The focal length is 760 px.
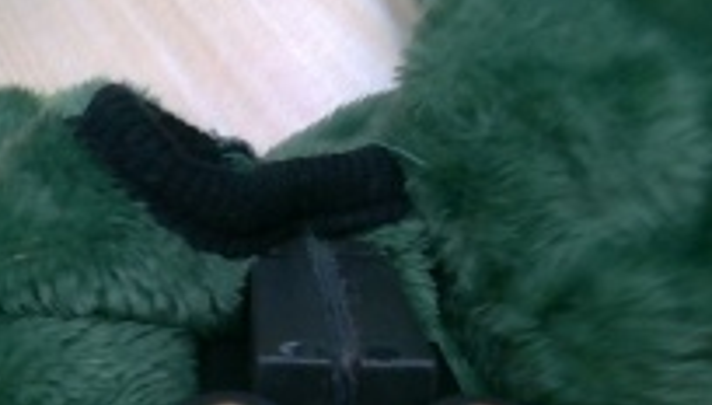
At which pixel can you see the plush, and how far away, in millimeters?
(682, 137), 102 millimeters

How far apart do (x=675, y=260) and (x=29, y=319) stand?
0.257ft

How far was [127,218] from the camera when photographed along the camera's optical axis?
90 mm

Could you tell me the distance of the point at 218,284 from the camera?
0.291 ft

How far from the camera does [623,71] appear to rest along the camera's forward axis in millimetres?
107

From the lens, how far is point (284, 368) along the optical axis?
7.4cm

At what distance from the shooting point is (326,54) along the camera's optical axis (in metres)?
0.155

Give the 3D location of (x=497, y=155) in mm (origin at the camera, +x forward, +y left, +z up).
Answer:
(108, -19, 6)

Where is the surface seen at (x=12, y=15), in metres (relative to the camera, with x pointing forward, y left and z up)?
(0.159, 0.076, 0.041)

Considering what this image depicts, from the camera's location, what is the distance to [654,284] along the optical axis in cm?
10.0

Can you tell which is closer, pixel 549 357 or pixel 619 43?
pixel 549 357

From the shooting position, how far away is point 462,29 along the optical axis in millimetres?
98

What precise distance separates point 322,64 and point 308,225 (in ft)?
0.219

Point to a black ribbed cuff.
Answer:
(249, 179)

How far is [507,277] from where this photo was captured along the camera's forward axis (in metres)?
0.086

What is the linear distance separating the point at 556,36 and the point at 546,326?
0.045 meters

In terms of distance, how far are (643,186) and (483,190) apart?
0.022 meters
